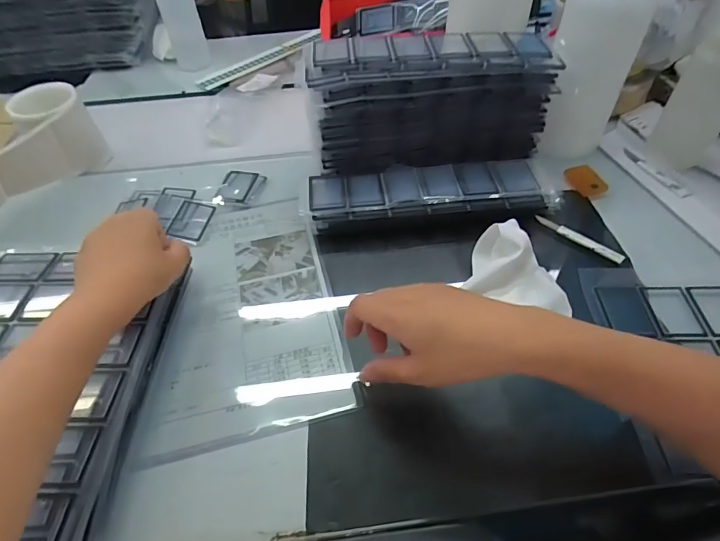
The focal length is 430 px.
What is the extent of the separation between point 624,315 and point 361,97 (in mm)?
362

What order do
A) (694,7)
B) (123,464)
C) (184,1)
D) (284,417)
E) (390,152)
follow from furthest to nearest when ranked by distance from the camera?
(184,1)
(694,7)
(390,152)
(284,417)
(123,464)

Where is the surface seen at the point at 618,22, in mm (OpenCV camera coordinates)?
(301, -290, 501)

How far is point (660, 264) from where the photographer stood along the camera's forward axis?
1.833 ft

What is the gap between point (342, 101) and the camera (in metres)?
0.488

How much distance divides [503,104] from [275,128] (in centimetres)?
39.6

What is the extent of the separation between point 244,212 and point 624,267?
462 mm

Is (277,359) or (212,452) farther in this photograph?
(277,359)

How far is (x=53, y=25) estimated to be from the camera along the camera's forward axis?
30.83 inches

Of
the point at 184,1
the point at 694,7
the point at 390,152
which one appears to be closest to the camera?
the point at 390,152

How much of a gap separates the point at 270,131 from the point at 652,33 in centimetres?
57.9

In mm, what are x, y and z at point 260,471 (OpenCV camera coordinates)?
(-83, 168, 358)

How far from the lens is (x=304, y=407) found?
1.278ft

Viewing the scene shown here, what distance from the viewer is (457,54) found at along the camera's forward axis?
1.625ft

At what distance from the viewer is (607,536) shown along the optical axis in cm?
92.3

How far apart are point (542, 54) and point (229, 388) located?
0.506 meters

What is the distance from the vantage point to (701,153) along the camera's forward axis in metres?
0.585

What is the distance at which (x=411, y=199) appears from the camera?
0.507 meters

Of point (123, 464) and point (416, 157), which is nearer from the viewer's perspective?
point (123, 464)

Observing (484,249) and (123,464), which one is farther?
(484,249)

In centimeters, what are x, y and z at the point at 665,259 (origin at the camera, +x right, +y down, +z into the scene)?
(39.1, -1.4, 55.0)

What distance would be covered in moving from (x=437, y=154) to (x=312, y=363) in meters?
0.310

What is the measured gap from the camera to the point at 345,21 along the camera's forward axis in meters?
0.829
